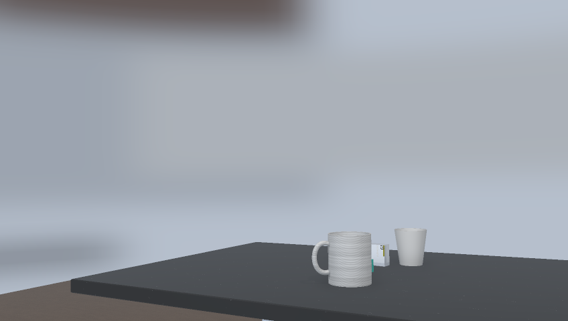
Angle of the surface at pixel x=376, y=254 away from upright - 0°
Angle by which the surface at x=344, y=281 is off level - 90°
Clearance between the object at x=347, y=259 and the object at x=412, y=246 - 0.21m
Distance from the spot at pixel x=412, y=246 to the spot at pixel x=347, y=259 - 0.30m
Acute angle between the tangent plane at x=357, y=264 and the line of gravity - 0°
